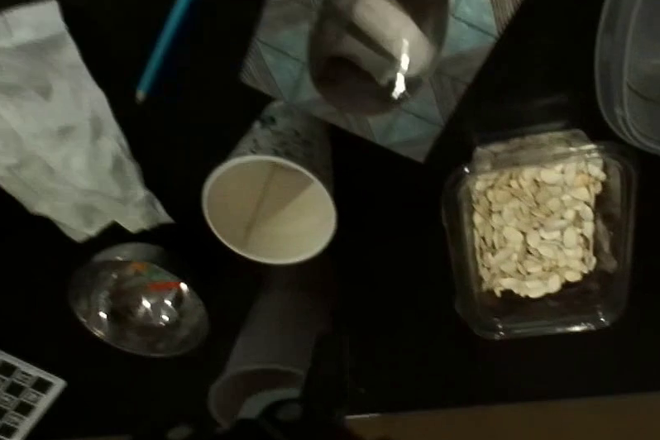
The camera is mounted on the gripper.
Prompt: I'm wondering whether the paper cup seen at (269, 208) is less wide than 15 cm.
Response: Yes

